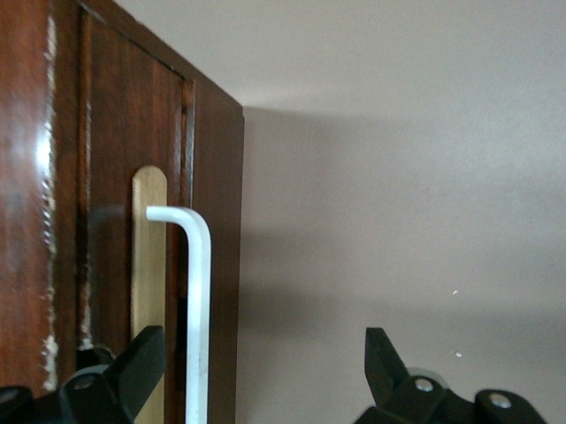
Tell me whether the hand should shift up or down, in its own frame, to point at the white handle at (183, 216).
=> Move up.
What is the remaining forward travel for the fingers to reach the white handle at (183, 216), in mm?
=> Around 14 millimeters to go.
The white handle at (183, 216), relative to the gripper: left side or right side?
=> Left, I think.
